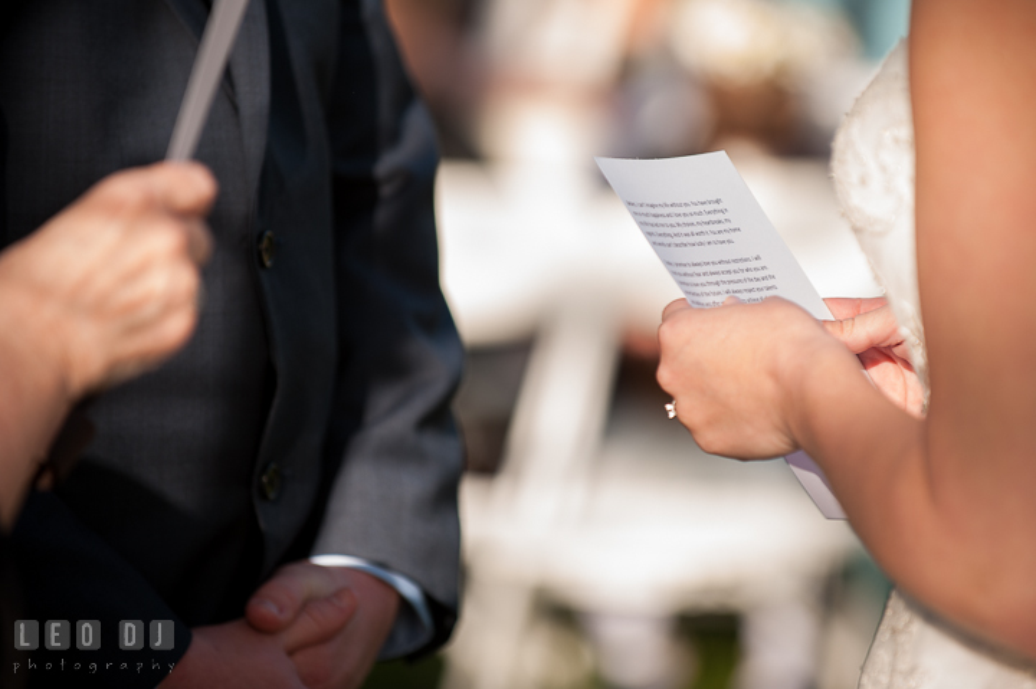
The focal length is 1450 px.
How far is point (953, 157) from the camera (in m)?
0.545
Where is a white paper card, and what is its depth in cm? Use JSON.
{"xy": [718, 249], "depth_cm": 68.9}
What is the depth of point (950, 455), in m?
0.558
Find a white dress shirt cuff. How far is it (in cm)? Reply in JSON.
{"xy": [407, 613], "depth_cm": 89.1}
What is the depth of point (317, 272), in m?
0.849
